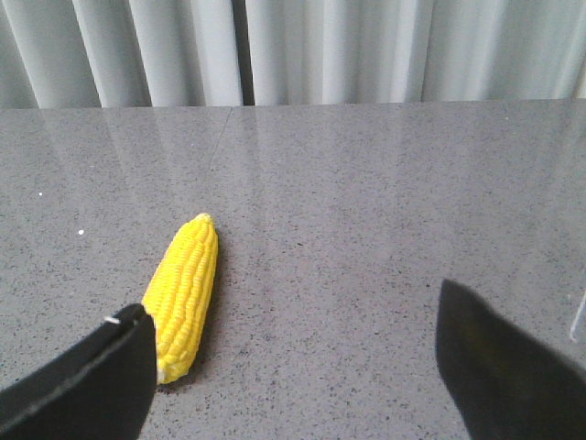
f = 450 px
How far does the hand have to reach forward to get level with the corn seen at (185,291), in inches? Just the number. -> 7.7
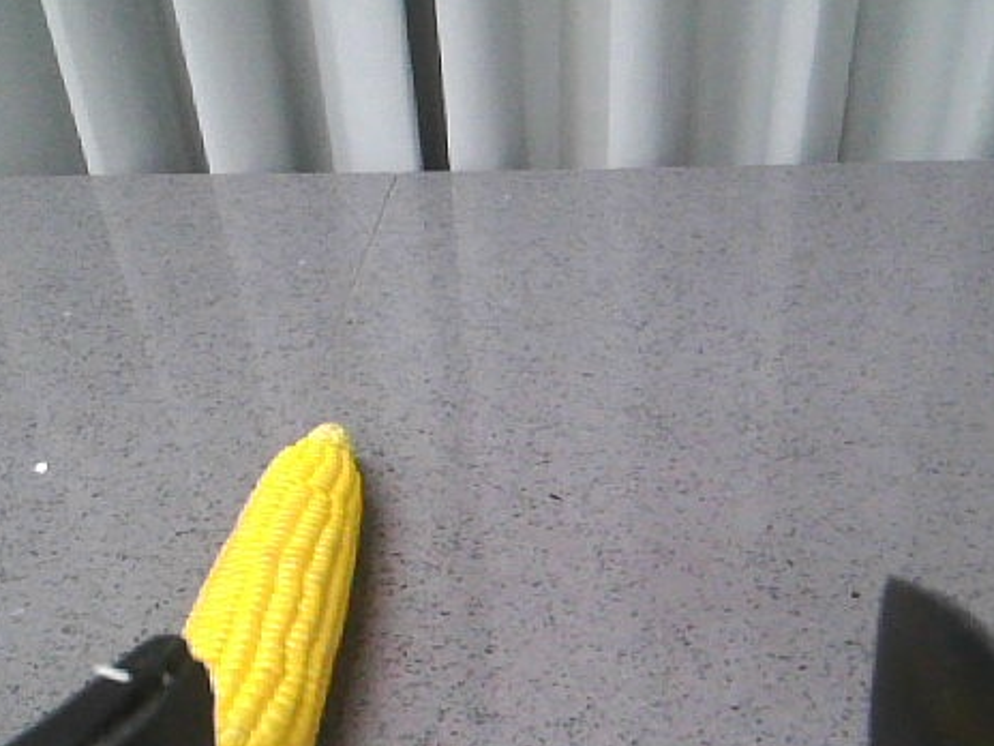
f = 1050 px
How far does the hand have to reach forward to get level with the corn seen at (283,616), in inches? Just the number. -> 7.5
